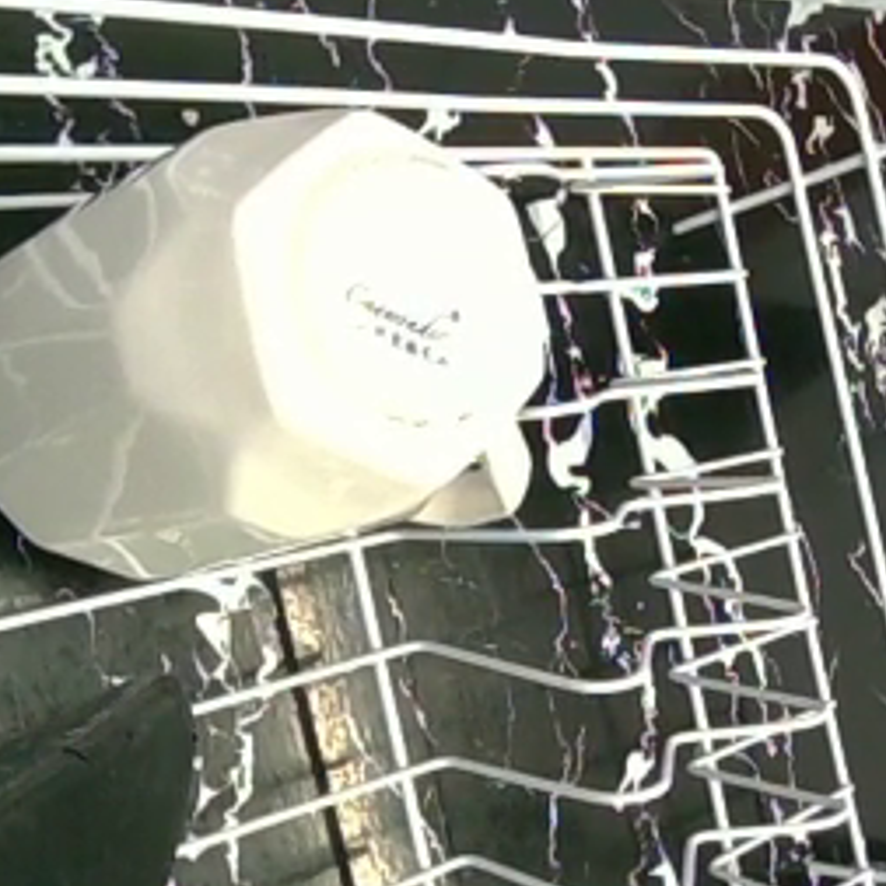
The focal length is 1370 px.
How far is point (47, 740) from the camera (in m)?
0.119
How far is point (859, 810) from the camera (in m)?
0.502
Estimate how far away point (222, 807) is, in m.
0.340
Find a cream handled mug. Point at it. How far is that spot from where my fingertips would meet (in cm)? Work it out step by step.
Where the fingertips would meet: pixel (586, 708), depth: about 14.9 cm
Cream handled mug: pixel (274, 344), depth: about 21.1 cm
Ahead = object depth - fingertip depth = 21.1 - 14.9 = 6.2 cm
Right of the fingertips: about -4.9 cm
Down from the fingertips: about -4.8 cm
Straight-line distance = sqrt(ahead^2 + right^2 + down^2) = sqrt(6.2^2 + (-4.9)^2 + (-4.8)^2) = 9.2 cm
